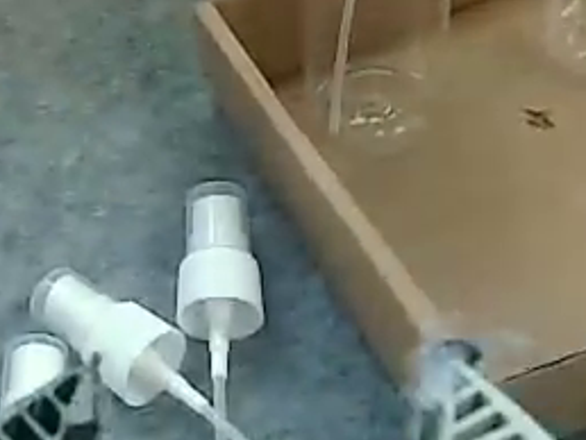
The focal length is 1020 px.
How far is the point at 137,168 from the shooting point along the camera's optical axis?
32.1 cm

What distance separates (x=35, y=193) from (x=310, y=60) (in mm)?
95

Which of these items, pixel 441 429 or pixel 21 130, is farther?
pixel 21 130

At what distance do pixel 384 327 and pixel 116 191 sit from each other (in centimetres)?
10.6

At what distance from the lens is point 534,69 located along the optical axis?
33.6 centimetres

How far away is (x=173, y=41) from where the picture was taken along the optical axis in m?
0.36

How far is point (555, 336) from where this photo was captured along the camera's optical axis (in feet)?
0.89

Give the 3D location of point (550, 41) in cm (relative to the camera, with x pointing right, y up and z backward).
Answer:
(8.0, 5.6, -34.3)

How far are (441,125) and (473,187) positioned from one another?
27 millimetres

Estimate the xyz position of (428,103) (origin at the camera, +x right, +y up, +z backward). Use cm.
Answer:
(4.1, 3.6, -32.9)

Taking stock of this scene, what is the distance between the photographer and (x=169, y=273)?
294mm

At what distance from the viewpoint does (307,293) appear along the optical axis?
0.29 meters

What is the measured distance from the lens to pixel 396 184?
1.010 ft

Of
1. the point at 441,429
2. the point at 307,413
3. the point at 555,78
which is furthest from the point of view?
the point at 555,78

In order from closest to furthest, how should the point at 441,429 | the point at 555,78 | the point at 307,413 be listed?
the point at 441,429 → the point at 307,413 → the point at 555,78

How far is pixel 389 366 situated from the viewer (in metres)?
0.26

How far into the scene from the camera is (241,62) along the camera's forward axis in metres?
0.29

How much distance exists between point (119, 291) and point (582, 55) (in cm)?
16.2

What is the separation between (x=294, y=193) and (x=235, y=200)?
0.061 feet

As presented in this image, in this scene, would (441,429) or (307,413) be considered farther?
(307,413)

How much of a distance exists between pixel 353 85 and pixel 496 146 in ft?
0.15

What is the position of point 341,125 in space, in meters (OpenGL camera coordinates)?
(0.015, 0.029, -0.323)
